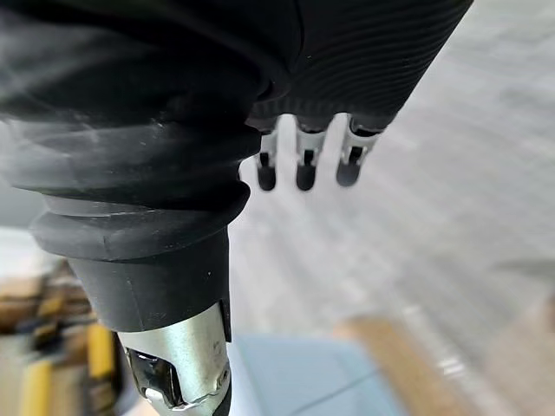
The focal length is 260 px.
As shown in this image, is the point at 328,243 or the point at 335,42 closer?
the point at 335,42

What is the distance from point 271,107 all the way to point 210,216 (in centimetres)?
4.8

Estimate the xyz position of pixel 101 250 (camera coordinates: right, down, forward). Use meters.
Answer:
(-0.035, 0.007, 0.054)

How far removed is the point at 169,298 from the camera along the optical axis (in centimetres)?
6.8

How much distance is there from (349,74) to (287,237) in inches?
32.04

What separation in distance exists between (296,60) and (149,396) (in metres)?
0.102

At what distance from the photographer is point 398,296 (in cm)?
59.4

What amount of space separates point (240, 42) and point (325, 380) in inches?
18.01

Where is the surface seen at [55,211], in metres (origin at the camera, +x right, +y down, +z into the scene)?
(-0.045, -0.001, 0.055)

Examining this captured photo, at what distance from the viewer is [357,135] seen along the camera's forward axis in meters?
0.126

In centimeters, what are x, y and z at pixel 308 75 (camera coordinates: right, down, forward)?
(1.0, -3.9, 7.2)

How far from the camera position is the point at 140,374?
77mm

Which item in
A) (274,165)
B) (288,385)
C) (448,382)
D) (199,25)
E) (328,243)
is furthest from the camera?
(328,243)

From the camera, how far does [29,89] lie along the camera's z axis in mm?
39

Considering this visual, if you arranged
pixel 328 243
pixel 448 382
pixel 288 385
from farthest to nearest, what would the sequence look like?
pixel 328 243, pixel 448 382, pixel 288 385

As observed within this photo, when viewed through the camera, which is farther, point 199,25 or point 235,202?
point 235,202

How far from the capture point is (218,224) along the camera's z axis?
63 millimetres

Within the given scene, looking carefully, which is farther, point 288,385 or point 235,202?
point 288,385

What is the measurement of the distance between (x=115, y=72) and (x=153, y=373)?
0.077 metres

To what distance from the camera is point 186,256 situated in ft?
0.213

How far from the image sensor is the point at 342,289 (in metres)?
0.703

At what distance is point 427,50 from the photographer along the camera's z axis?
0.066 metres
